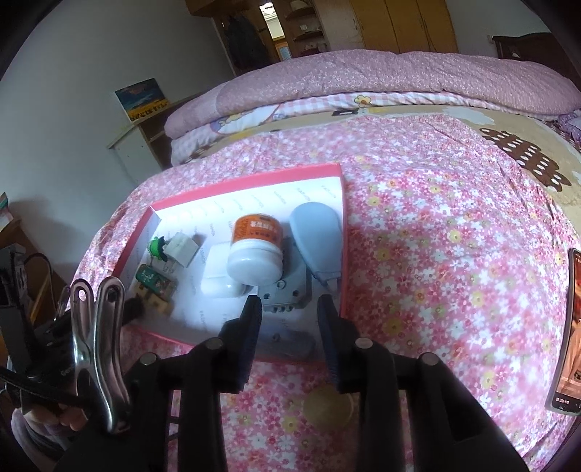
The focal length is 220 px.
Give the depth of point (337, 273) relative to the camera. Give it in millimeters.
That's 153 mm.
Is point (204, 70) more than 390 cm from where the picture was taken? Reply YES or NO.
NO.
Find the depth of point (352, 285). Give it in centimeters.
The camera is 16.2 cm from point (352, 285).
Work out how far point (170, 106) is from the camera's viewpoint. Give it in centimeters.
It's 118.2 cm away.
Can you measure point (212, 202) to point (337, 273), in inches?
7.3 in or so.
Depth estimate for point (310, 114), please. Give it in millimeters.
Maybe 612 mm.
